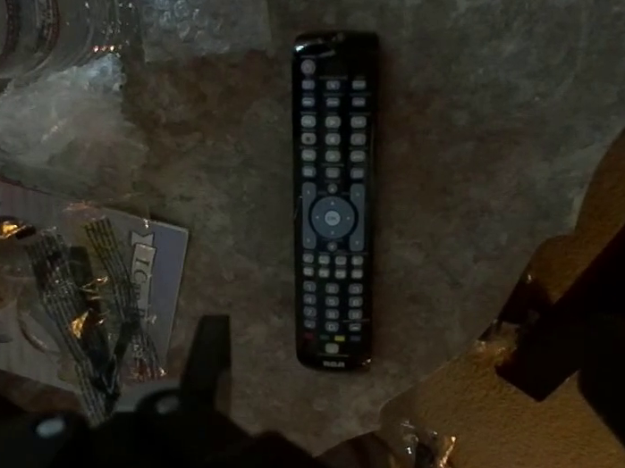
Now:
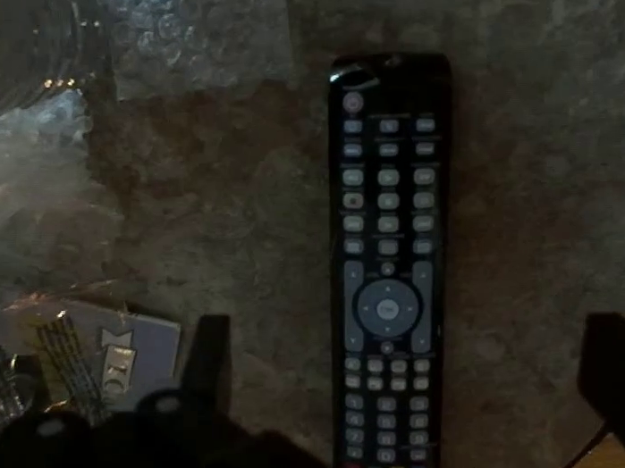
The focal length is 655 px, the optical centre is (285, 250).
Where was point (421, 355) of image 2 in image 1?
[357, 252]
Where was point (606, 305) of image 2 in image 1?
[498, 224]
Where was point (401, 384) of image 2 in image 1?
[343, 274]
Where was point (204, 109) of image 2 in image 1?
[207, 70]
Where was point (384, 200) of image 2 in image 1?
[329, 138]
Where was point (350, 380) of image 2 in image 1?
[306, 270]
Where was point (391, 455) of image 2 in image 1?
[335, 326]
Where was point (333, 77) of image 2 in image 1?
[298, 48]
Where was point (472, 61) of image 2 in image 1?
[400, 38]
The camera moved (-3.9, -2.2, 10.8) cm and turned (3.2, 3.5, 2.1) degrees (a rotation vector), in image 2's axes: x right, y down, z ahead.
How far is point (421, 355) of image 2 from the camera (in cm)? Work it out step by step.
Same point in image 1: (357, 252)
Lens distortion: small
Corrected for the turn = (357, 252) rotated by (-3.2, -3.5, -2.1) degrees = (318, 287)
Shift in x = 318 − 421 = -103 px
Pixels from centre = 318 − 285 = 33 px
Depth = (focal length × move right − pixels from centre × move ahead) / shift = (655 × (-3.9) − 33 × 10.8) / (-103) = (-2554.5 − 356.4) / (-103) = -2910.9 / (-103) = 28.3 cm
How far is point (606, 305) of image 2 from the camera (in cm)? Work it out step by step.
Same point in image 1: (498, 224)
Lens distortion: small
Corrected for the turn = (498, 224) rotated by (-3.2, -3.5, -2.1) degrees = (454, 254)
Shift in x = 454 − 606 = -152 px
Pixels from centre = 454 − 285 = 169 px
Depth = (focal length × move right − pixels from centre × move ahead) / shift = (655 × (-3.9) − 169 × 10.8) / (-152) = (-2554.5 − 1825.2) / (-152) = -4379.7 / (-152) = 28.8 cm
